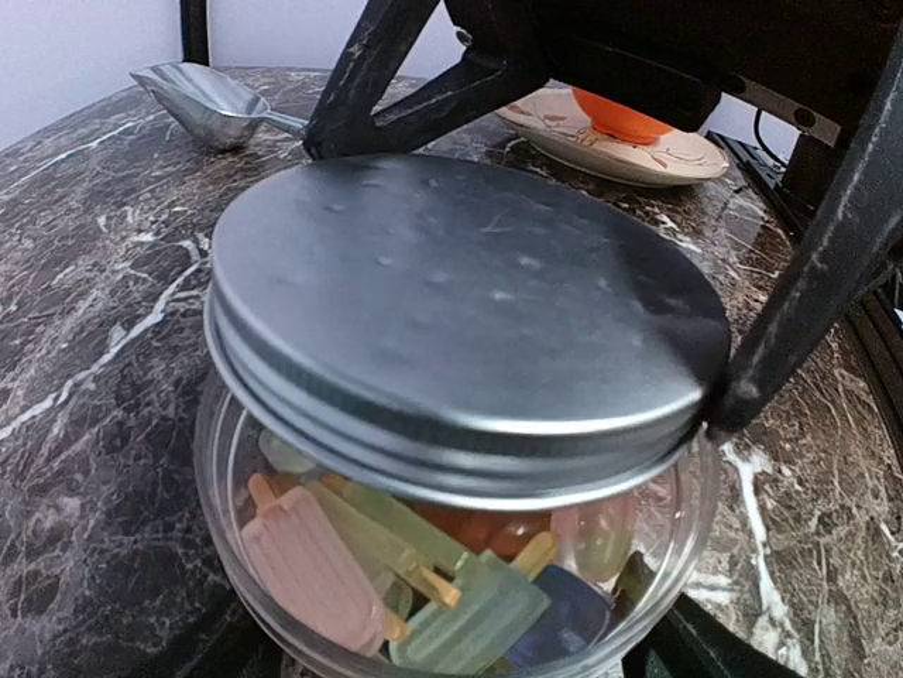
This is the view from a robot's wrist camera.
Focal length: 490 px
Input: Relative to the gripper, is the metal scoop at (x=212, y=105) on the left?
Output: yes
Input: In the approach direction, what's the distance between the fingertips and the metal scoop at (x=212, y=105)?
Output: about 26 cm
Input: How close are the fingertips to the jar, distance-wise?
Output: about 7 cm
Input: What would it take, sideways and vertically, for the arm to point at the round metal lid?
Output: right: 0 cm, up: 7 cm
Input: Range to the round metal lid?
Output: about 5 cm
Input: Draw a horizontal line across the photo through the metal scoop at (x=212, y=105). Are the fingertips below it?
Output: yes
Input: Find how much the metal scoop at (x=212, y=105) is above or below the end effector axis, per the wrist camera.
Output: up: 12 cm
